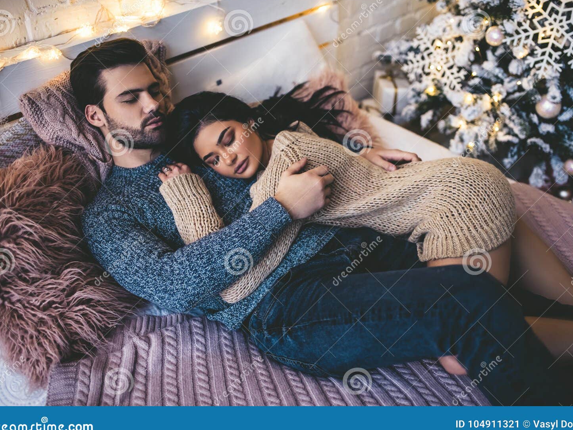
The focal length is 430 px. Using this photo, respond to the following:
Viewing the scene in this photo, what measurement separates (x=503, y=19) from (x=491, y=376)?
1.28m

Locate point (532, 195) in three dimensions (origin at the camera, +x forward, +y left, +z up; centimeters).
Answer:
(130, -76, 6)

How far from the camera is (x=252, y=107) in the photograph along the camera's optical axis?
1.36 meters

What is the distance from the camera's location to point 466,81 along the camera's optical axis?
168cm

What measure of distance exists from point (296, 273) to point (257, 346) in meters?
0.21

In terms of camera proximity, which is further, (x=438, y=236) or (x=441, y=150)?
(x=441, y=150)

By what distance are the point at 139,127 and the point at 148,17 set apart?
17.0 inches

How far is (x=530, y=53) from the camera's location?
59.8 inches

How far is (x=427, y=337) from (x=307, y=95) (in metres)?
0.89

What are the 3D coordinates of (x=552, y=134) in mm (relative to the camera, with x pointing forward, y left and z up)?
(1602, -1015, 308)

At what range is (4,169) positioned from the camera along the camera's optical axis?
101 cm

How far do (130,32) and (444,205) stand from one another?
3.35 ft

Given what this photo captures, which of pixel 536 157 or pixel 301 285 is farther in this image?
pixel 536 157

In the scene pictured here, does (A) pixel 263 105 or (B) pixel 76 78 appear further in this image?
(A) pixel 263 105

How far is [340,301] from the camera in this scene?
934 millimetres

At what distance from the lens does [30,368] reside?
92 centimetres

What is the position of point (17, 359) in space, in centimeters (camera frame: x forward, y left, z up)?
(92, 57, -30)

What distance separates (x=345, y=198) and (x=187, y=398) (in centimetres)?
59

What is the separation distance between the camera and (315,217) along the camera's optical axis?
111cm

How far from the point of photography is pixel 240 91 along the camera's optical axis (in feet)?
4.78

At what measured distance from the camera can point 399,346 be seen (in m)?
0.90
